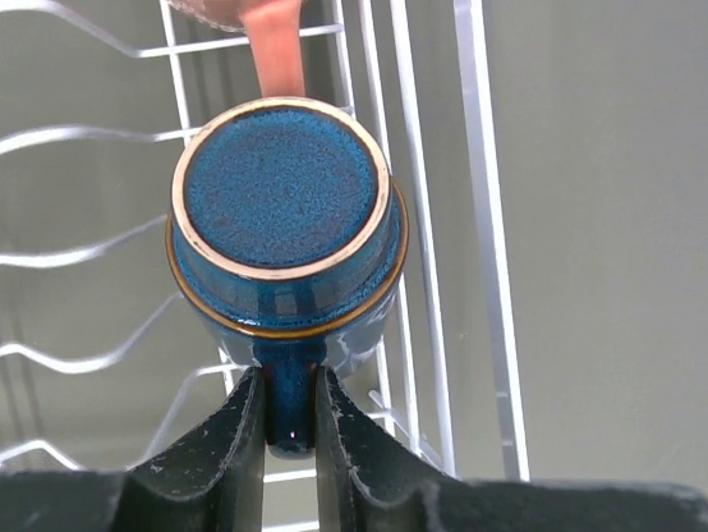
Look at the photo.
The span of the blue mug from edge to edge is 61 millimetres.
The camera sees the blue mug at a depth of 120 millimetres.
